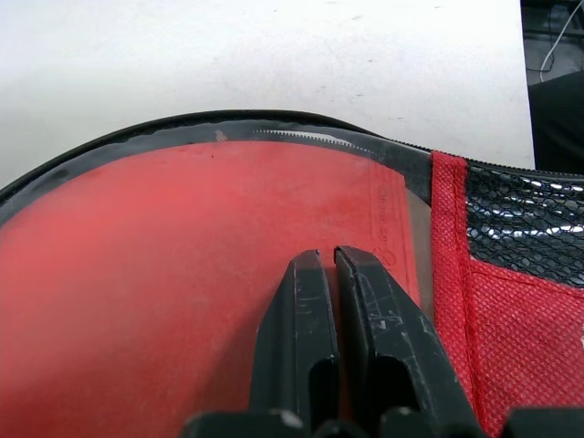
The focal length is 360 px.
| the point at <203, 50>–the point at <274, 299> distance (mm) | 220 |
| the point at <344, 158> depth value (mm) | 133 |
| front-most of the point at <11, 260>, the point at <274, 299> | point at <274, 299> |
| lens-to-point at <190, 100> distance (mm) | 214 |
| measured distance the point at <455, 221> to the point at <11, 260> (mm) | 144 |
